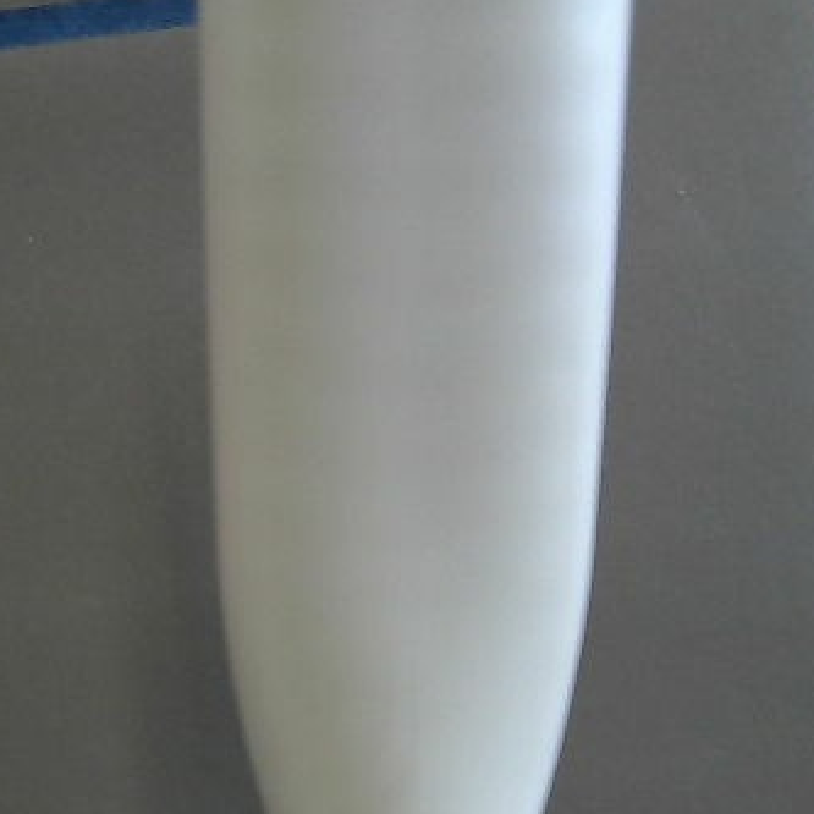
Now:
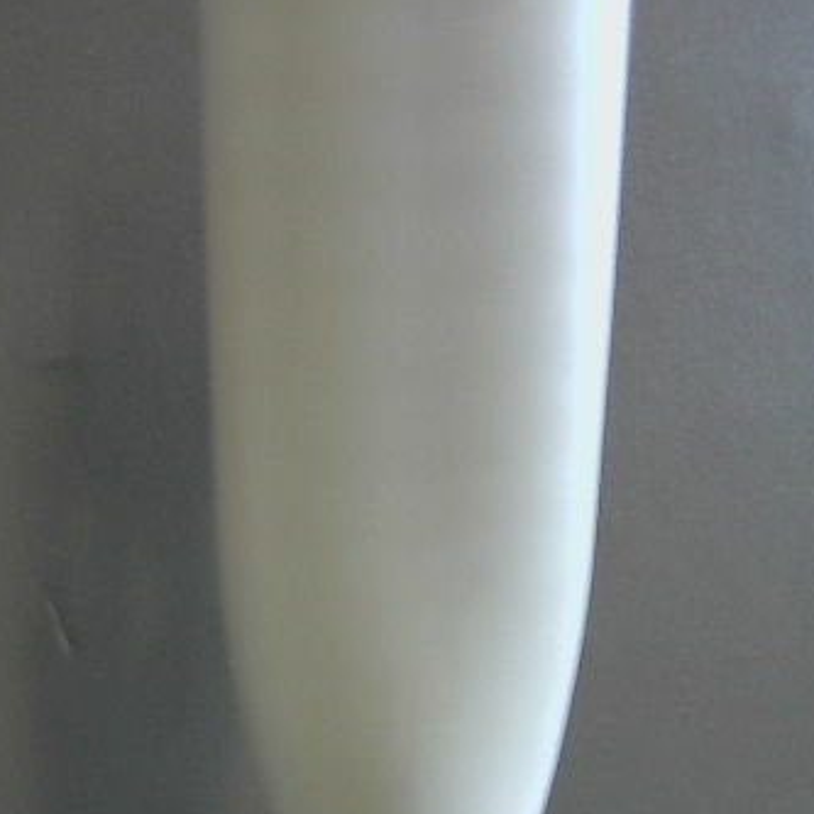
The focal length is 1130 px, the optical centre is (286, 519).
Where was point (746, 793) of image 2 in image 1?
out of view
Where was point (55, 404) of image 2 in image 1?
out of view
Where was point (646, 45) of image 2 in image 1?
out of view
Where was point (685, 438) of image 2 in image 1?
out of view
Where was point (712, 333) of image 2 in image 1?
out of view
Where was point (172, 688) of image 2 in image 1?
out of view
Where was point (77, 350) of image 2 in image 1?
out of view
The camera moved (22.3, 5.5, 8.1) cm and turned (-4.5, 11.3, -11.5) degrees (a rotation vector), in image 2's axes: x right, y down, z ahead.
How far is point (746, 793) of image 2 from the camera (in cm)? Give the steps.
Match in image 1: out of view, so can't triangulate
Estimated depth ≈ 33.4 cm
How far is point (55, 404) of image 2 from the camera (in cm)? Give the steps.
Match in image 1: out of view, so can't triangulate
Estimated depth ≈ 28.3 cm
